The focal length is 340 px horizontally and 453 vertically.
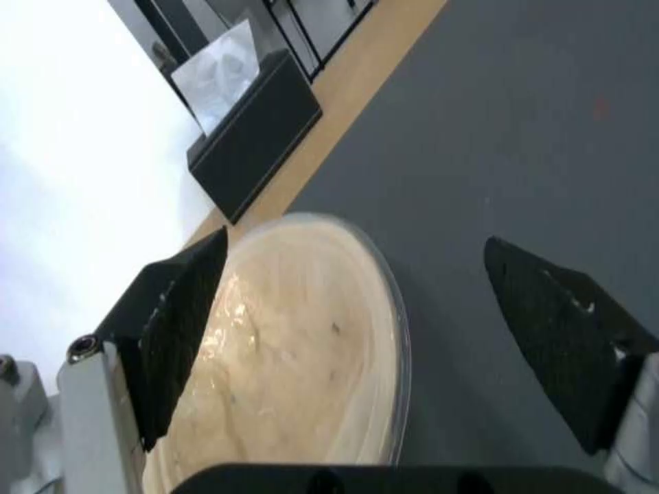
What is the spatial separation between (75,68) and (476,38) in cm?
58.9

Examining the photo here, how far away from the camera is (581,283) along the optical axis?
8.8 cm

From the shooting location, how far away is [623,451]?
72 mm

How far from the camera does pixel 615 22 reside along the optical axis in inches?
10.38

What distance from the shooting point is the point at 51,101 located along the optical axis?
1.711ft

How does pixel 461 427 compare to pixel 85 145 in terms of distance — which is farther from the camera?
pixel 85 145

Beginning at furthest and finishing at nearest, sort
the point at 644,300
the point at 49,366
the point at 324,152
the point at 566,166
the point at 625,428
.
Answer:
the point at 49,366 → the point at 324,152 → the point at 566,166 → the point at 644,300 → the point at 625,428

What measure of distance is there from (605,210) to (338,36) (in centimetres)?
284.5

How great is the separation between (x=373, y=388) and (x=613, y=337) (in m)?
0.080

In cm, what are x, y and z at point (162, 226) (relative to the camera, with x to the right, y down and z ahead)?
(-32.2, -2.9, 63.8)

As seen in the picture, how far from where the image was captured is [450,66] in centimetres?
37.7

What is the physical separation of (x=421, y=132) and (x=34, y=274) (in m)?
0.674

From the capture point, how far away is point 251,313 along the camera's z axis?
263 millimetres

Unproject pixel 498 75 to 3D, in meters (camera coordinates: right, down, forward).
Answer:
(0.161, -0.123, 0.318)

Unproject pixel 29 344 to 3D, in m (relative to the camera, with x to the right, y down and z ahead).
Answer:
(-0.564, 0.139, 0.619)

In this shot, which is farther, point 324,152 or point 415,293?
point 324,152

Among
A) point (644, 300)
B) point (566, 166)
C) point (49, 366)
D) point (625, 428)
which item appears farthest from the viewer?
point (49, 366)

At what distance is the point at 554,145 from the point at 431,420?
173 mm

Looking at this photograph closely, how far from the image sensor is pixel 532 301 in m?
0.098

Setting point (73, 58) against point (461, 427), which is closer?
point (461, 427)

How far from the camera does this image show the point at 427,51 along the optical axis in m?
0.430

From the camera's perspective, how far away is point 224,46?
47.9 centimetres

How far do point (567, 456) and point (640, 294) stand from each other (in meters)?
0.072
